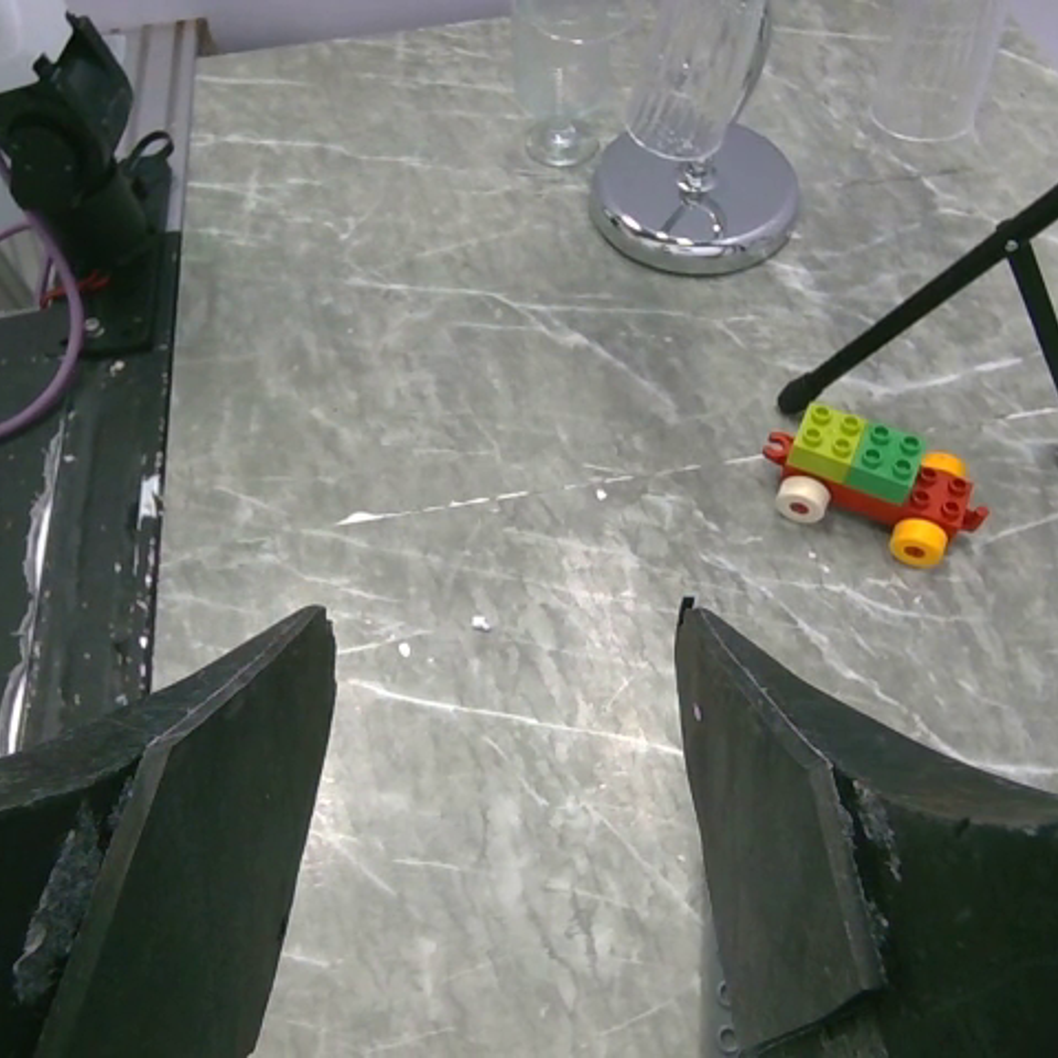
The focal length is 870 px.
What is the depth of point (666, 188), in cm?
60.7
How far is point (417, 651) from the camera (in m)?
0.453
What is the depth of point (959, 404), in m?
0.524
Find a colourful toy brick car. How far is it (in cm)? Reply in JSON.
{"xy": [847, 461], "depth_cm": 44.9}
